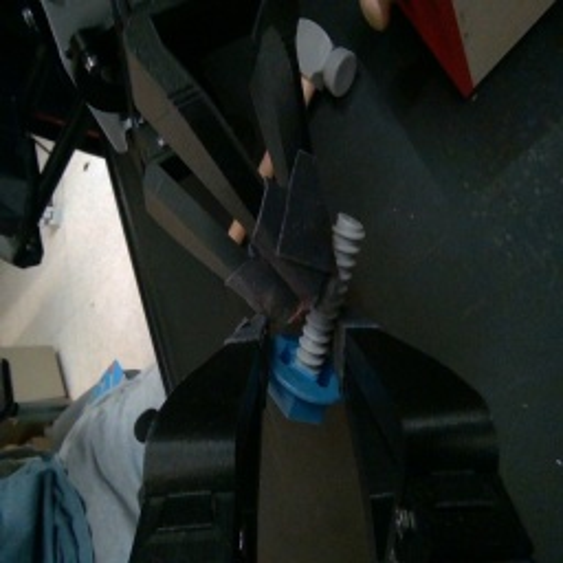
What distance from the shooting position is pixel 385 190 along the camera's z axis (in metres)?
0.263

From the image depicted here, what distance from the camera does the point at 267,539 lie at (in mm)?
293

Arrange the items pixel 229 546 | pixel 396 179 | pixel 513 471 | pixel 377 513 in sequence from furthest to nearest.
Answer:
1. pixel 396 179
2. pixel 513 471
3. pixel 377 513
4. pixel 229 546

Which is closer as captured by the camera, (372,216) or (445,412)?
(445,412)

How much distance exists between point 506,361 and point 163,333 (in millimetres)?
338

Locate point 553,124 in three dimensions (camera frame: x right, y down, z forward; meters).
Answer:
(0.164, -0.072, 0.206)

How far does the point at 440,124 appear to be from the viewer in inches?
9.59

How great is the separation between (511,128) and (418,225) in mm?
71

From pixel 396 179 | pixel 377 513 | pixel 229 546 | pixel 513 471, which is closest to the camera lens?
pixel 229 546

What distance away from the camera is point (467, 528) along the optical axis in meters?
0.064

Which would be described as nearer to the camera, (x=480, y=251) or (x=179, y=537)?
(x=179, y=537)

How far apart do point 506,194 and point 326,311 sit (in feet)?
0.551

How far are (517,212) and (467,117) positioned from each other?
60mm

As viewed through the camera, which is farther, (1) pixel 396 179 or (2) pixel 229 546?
(1) pixel 396 179

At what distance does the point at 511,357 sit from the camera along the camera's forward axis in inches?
8.15

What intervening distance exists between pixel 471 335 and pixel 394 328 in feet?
0.163

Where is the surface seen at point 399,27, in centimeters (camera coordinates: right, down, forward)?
(9.3, -15.0, 26.9)

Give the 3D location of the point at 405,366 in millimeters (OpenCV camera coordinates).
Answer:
(33, 16, 90)

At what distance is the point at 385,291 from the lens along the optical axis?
10.05 inches

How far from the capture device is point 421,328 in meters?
0.238

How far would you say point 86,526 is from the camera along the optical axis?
607mm

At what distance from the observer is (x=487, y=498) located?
68 millimetres

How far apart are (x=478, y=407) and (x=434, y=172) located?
7.82 inches
